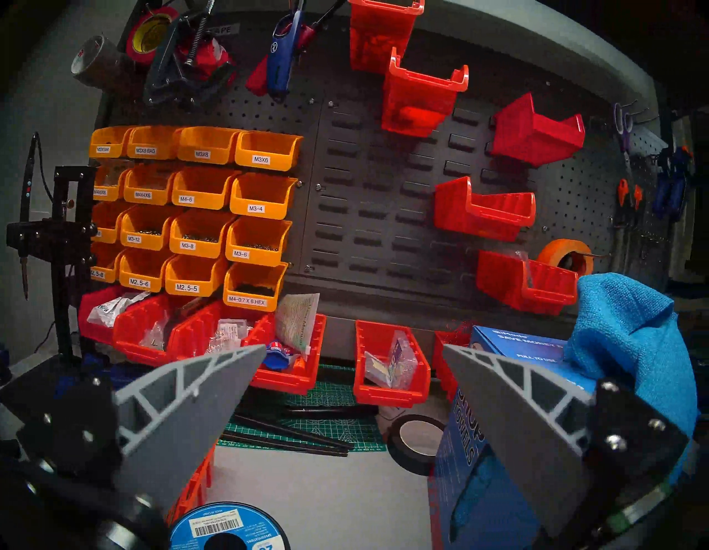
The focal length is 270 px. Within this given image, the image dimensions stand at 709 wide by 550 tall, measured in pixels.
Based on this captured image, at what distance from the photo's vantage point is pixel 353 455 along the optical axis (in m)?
0.378

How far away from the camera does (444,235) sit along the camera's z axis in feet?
1.660

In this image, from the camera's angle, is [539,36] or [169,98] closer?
[169,98]

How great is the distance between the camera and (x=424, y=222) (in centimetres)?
50.1

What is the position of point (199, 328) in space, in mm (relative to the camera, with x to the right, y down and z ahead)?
(-234, 80, 393)

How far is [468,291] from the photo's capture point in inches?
20.66

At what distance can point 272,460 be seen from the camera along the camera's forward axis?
34.3 centimetres

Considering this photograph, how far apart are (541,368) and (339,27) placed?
2.022ft

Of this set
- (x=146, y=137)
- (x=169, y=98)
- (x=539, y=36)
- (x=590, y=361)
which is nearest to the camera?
(x=590, y=361)

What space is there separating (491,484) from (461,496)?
6.0cm

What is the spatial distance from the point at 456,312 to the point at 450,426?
0.256 metres

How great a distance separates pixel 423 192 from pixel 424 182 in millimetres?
18

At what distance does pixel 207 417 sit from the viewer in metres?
0.074

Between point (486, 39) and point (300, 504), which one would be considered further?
point (486, 39)

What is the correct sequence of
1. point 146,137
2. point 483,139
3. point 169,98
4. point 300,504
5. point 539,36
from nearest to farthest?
1. point 300,504
2. point 169,98
3. point 146,137
4. point 483,139
5. point 539,36

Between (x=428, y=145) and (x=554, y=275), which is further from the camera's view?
(x=428, y=145)

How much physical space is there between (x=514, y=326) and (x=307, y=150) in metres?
0.540

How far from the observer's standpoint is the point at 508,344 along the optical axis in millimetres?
257

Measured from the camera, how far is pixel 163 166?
42.1cm

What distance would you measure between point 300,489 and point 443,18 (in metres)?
0.950

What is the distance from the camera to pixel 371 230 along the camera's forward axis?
502 mm

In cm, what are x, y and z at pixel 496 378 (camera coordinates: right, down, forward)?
(4.3, 3.1, 7.7)

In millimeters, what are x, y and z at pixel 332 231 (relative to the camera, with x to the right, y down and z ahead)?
(-38, -83, 498)
